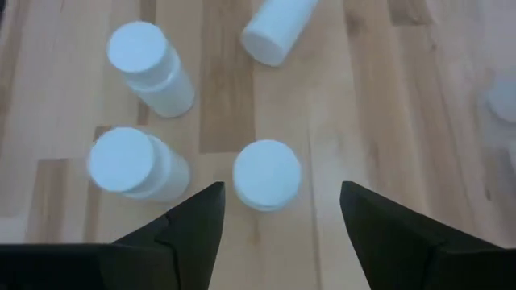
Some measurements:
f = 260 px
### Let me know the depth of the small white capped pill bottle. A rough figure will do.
~14 cm

